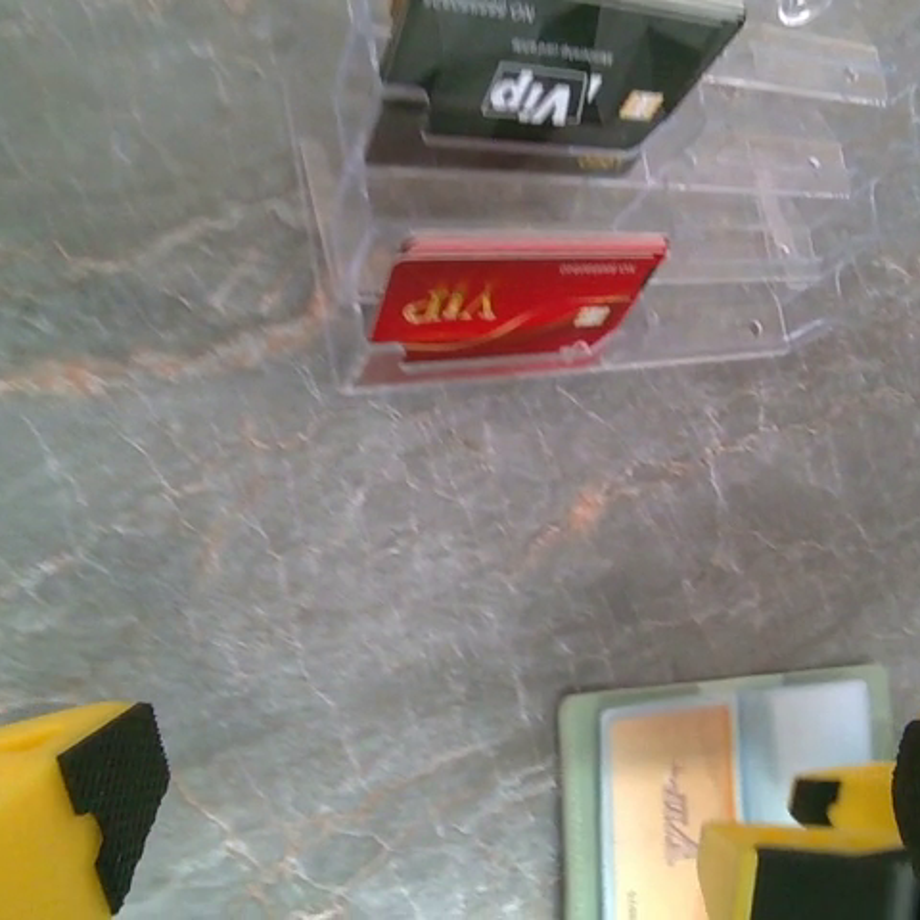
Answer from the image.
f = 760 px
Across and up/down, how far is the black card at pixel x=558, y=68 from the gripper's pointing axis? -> right: 0.006 meters, then up: 0.079 meters
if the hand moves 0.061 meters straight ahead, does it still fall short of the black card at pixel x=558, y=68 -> yes
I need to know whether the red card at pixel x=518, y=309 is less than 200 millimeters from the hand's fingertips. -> yes
